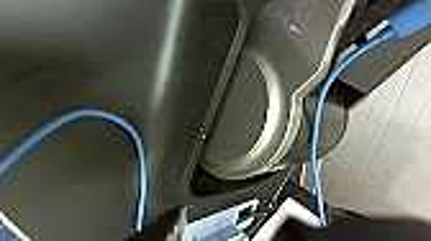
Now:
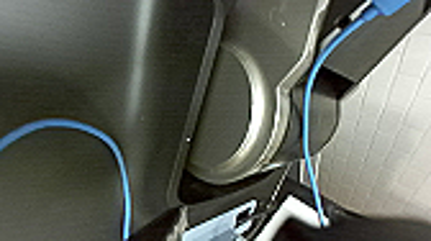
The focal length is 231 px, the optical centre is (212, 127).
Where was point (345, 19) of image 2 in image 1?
[361, 37]
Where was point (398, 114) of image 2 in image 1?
[404, 125]
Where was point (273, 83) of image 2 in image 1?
[289, 90]
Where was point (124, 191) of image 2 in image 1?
[141, 180]
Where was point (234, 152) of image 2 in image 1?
[247, 152]
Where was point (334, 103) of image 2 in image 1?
[343, 112]
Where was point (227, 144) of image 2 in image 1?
[240, 144]
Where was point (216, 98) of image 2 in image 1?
[234, 100]
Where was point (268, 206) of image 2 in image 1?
[269, 205]
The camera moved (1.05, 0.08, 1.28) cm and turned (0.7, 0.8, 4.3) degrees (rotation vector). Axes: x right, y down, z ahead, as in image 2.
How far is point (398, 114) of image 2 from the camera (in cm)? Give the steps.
In image 1: (404, 125)
Lens distortion: small
Corrected for the turn = (404, 125) rotated by (-0.7, -0.8, -4.3) degrees = (398, 114)
Parallax in x = 398 − 398 = 0 px, too small to triangulate
Estimated depth ≈ 93.0 cm
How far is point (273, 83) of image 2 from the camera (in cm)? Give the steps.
In image 1: (289, 90)
Lens distortion: small
Corrected for the turn = (289, 90) rotated by (-0.7, -0.8, -4.3) degrees = (282, 88)
Parallax in x = 282 − 273 = 9 px, too small to triangulate
Estimated depth ≈ 15.6 cm
